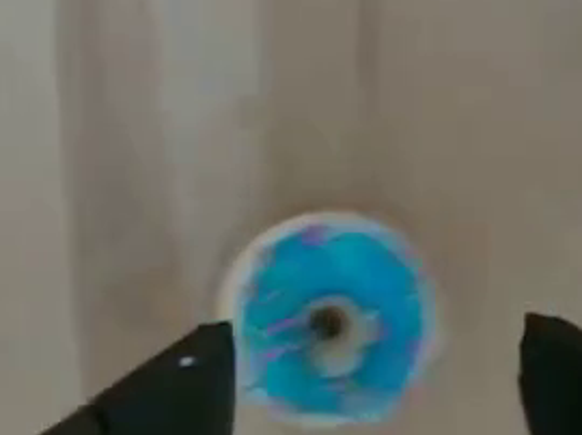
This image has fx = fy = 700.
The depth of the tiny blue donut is 15.7 centimeters.
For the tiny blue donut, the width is 4.9 centimeters.
